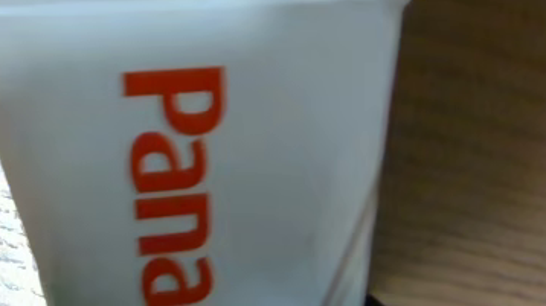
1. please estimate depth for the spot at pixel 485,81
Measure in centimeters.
8.5
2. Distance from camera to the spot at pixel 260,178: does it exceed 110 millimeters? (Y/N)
N.
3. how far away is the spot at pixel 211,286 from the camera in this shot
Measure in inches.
2.5
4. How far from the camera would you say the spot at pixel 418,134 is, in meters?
0.087
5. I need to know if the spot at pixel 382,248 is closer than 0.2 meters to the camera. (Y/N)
Y.
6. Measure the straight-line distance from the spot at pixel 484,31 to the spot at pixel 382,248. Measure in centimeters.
4.1
